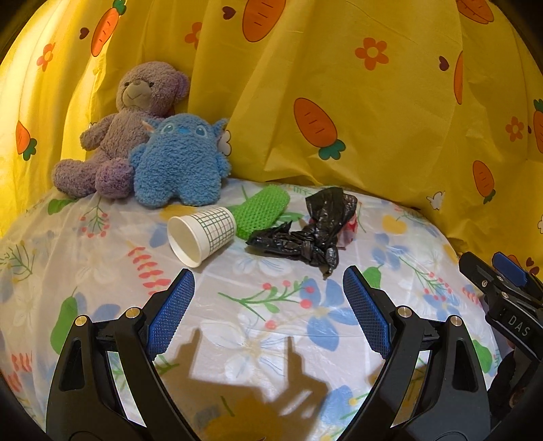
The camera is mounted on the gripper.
<question>Is the point at 375,269 out past 0.52 metres from the camera?</question>
<answer>nope</answer>
<question>how far is the point at 432,198 from the point at 259,183 in real life
(Unit: m)</question>
<answer>0.421 metres</answer>
<question>Need the closer of the point at 407,147 and the point at 250,296 to the camera.</question>
<answer>the point at 250,296</answer>
<question>Please report the distance between the lens and the point at 144,328. (Unit: m)</question>
<answer>0.062 metres</answer>
<question>Estimate how far from the lens the point at 409,115 is. (Unit: m)</question>
<answer>0.311 metres</answer>
<question>If I'm looking through this camera, how far away is the point at 259,183? (Unit: m)</question>
<answer>0.439 metres</answer>
